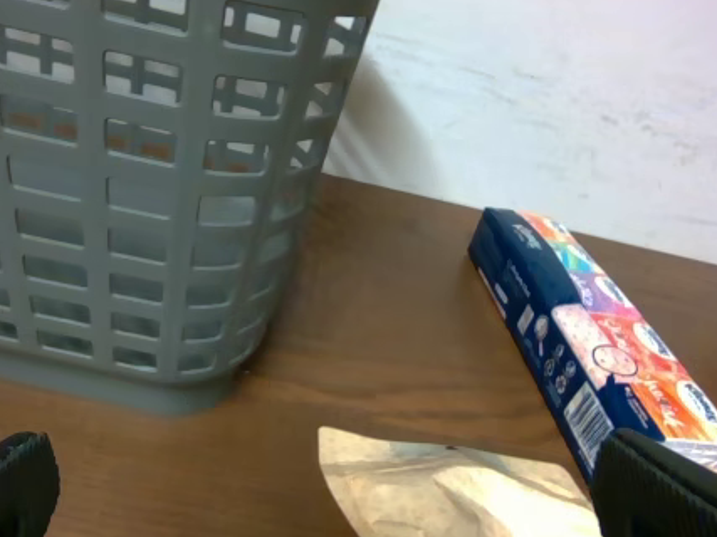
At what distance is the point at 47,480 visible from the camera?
0.091 metres

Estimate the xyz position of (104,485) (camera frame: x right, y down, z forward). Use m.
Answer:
(-0.120, 0.103, 0.247)

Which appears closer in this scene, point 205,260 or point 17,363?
point 205,260

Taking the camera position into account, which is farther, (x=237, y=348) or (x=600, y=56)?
(x=600, y=56)

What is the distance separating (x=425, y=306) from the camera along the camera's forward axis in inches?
17.59

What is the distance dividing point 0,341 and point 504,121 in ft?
1.662

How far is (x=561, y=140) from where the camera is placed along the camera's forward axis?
598 millimetres

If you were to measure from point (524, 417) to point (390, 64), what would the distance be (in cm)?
36.7

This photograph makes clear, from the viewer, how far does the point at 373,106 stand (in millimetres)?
580

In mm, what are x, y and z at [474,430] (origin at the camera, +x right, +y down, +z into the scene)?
(72, 101, 344)

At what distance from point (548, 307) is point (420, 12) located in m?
0.312

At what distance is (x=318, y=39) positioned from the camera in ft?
0.560

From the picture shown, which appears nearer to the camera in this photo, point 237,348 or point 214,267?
point 214,267

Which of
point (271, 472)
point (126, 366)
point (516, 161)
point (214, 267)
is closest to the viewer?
point (214, 267)

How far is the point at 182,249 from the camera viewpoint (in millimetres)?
208

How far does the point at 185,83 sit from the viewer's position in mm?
166

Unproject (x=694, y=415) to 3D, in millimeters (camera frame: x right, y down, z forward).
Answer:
(194, 86, 328)

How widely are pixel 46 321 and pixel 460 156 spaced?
1.555ft

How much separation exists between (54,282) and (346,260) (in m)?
0.278

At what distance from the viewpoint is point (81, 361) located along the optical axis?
0.254m

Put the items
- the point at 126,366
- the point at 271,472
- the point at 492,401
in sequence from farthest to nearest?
the point at 492,401
the point at 271,472
the point at 126,366

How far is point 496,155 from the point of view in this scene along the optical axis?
0.607 meters

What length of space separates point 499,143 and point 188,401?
0.446 m
